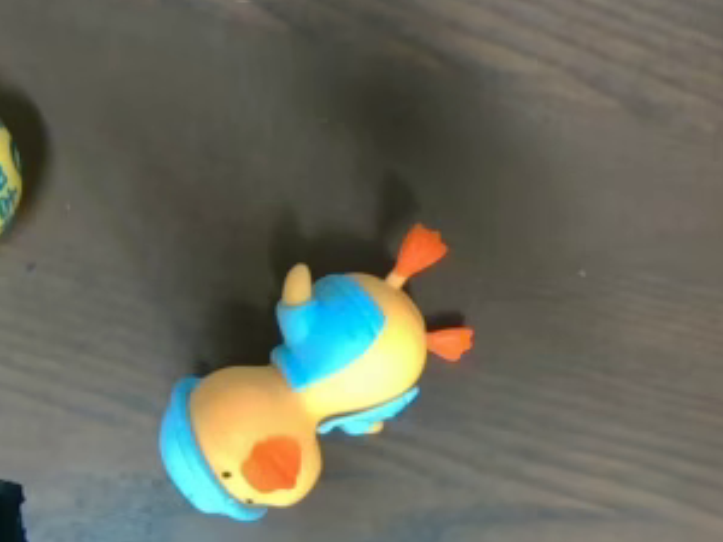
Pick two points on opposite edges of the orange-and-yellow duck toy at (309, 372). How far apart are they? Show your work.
Real span ≈ 12.4 cm
Opposite edges: (180, 491), (445, 249)
Span in pixels = √((445 - 180)² + (491 - 249)²) = 359 px
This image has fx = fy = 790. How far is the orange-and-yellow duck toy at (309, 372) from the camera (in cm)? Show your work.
Distance = focal length · real span / span in pixels = 790 · 12.4 / 359 = 27.3 cm
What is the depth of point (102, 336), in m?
0.30
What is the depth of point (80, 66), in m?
0.33
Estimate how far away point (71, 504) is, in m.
0.28
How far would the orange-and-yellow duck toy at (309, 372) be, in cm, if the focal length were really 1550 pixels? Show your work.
Distance = focal length · real span / span in pixels = 1550 · 12.4 / 359 = 53.5 cm
